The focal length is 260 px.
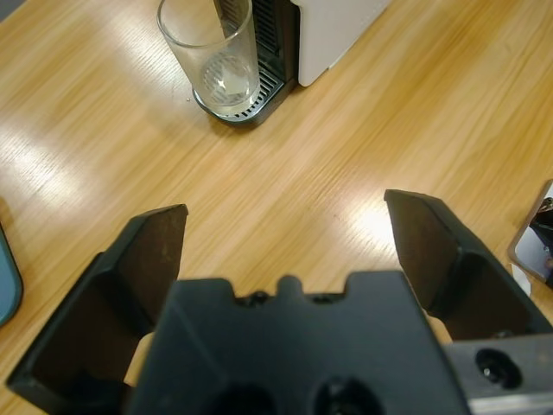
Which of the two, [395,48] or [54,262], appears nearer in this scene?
[54,262]

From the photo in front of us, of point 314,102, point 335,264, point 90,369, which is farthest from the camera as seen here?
point 314,102

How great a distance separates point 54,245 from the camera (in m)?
0.266

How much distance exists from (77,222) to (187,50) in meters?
0.211

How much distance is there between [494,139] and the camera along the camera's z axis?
28.0cm

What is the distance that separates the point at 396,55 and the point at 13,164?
1.532 ft

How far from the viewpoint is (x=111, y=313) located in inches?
3.02

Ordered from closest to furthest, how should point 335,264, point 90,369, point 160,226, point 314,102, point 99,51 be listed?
point 90,369 < point 160,226 < point 335,264 < point 314,102 < point 99,51

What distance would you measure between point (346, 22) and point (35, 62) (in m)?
0.388

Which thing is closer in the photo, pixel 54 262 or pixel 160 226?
pixel 160 226

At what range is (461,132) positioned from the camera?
0.283 meters

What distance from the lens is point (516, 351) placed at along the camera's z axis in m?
0.048

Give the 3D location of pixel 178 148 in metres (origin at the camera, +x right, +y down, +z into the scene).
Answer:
(-0.116, -0.085, 0.286)

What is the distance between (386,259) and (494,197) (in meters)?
0.134

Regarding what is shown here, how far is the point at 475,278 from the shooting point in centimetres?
7.5

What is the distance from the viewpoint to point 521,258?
0.247 metres

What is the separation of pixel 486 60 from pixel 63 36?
0.537 m

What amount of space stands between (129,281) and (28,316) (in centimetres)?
28.2

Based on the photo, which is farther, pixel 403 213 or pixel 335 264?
pixel 335 264

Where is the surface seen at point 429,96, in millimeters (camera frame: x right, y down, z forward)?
(169, -147, 293)

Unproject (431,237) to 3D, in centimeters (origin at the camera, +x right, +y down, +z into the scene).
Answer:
(5.2, 0.5, 8.9)

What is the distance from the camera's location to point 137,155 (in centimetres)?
28.6

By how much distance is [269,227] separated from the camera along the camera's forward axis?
0.266 meters
